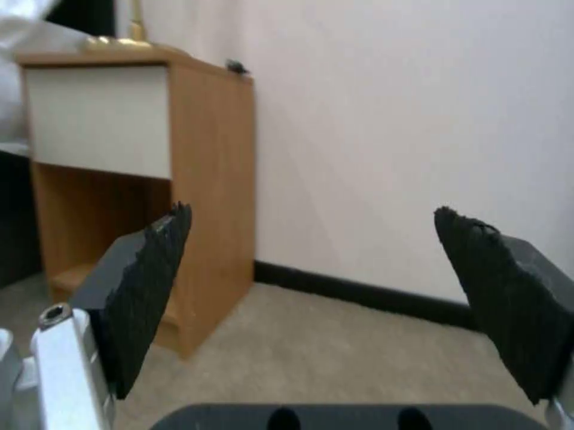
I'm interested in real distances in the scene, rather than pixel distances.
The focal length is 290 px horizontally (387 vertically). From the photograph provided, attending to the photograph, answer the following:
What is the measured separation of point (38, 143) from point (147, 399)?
47.5 cm

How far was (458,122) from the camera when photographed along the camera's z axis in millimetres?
641

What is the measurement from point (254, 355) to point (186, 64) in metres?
0.45

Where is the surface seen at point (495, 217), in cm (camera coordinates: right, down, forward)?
(46.7, 0.0, 64.6)

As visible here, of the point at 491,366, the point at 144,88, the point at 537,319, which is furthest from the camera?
the point at 491,366

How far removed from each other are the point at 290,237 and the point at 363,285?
22.0 cm

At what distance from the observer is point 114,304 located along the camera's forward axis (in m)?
0.07

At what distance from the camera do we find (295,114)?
768mm

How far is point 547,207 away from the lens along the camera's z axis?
60.9 cm

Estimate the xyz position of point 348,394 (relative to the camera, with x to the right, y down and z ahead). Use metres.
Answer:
(0.108, 0.240, 0.522)

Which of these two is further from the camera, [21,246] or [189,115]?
[21,246]

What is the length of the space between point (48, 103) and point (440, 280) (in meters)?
0.92

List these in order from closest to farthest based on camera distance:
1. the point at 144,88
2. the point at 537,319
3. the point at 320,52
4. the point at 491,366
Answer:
1. the point at 537,319
2. the point at 144,88
3. the point at 491,366
4. the point at 320,52

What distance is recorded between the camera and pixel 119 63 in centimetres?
50.4

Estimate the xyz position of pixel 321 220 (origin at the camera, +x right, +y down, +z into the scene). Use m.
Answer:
(0.091, 0.007, 0.786)

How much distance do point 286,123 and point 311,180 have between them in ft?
0.44

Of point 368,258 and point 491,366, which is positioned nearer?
point 491,366

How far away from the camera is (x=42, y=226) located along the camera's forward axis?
66.1 cm

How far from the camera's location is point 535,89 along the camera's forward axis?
0.59 m

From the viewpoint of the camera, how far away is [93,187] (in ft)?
2.50

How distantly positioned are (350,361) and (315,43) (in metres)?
0.57

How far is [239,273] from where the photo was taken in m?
0.77

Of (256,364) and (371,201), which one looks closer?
(256,364)
